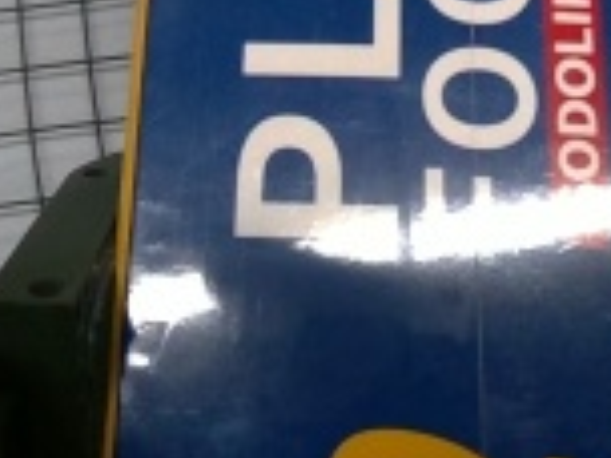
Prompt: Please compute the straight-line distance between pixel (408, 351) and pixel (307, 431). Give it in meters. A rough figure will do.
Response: about 0.01 meters

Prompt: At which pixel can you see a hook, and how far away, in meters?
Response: I can't spot any hook.

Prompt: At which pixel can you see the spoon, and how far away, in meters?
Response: I can't find the spoon in this picture.

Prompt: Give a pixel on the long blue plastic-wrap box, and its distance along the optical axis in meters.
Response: (436, 202), 0.08 meters

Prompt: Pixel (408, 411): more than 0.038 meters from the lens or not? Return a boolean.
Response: true

